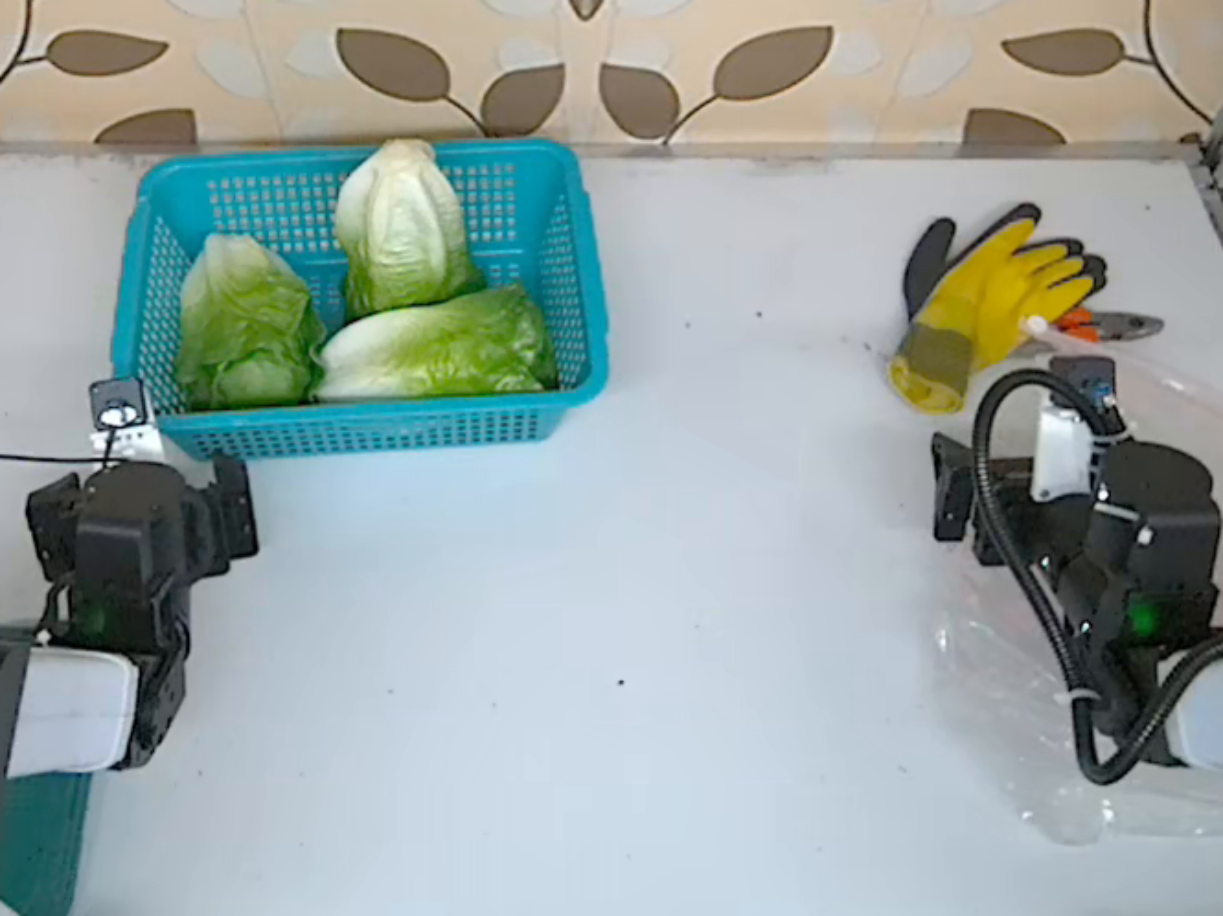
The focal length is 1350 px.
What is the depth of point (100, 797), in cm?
87.1
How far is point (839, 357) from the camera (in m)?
1.086
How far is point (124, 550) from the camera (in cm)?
72.7
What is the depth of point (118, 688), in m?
0.674
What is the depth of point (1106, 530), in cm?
73.9
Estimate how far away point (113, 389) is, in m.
0.832
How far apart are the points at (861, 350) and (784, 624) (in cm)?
26.4
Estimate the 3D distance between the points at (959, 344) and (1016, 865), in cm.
38.6
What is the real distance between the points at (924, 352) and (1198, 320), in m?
0.235
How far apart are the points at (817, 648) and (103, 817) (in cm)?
47.9
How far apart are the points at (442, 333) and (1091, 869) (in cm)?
53.9
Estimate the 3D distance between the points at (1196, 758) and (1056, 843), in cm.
21.7
